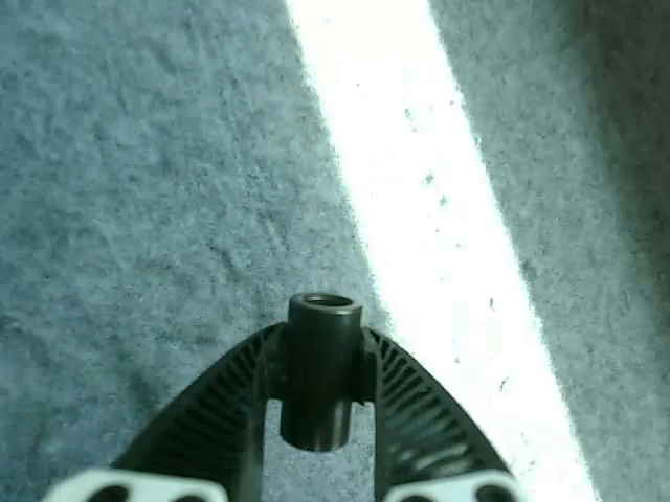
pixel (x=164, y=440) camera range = 8.4 cm
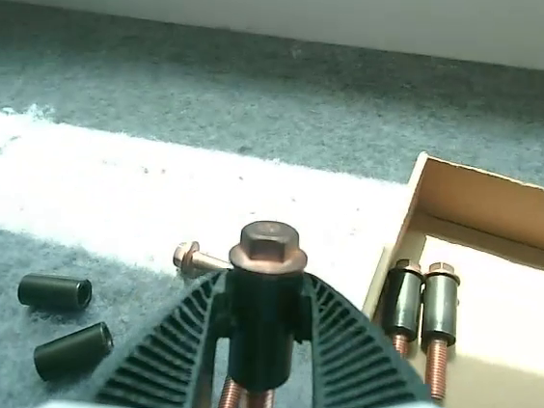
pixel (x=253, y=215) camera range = 29.7 cm
